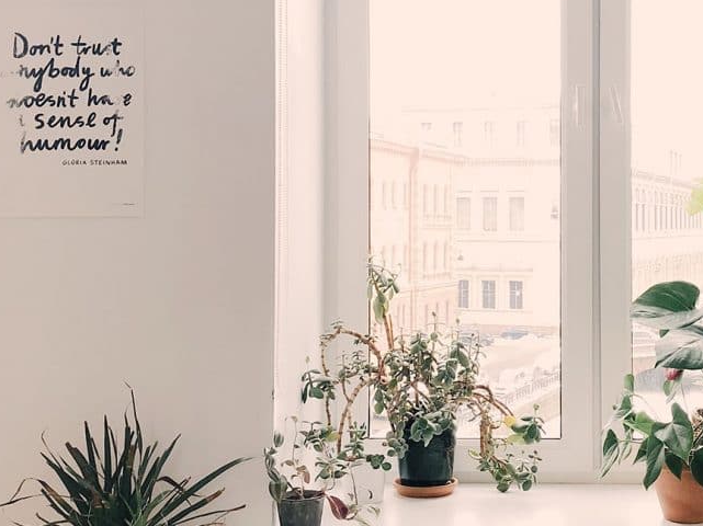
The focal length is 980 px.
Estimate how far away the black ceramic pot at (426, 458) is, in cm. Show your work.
Edges: (412, 421), (412, 486)
True span ≈ 14.3 cm
Span in pixels = 486 − 421 = 65 px
Distance from the camera = focal length × true span / span in pixels = 980 × 14.3 / 65 = 215.6 cm
